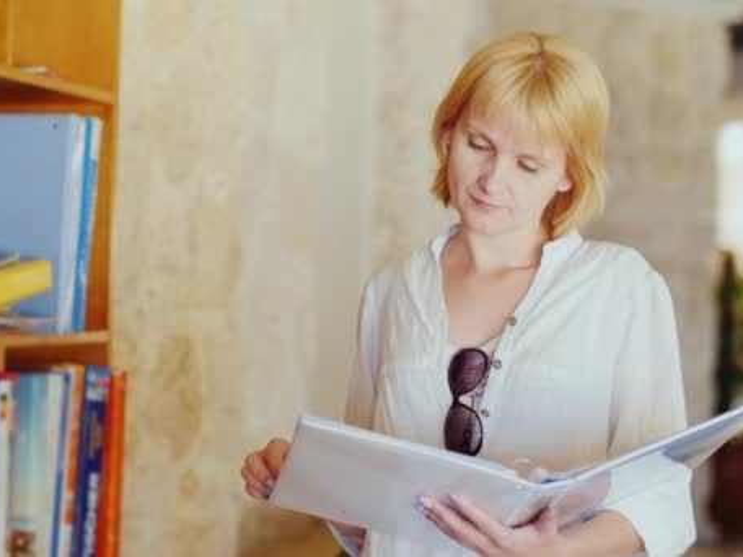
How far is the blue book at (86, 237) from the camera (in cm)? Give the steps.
Edges: (93, 116), (76, 331)
Real size ≈ 28.6 cm
Apparent size = √((93 - 76)² + (331 - 116)²) = 216 px
Focal length ≈ 1980 px
Depth = focal length · real size / apparent size = 1980 · 28.6 / 216 = 262.2 cm
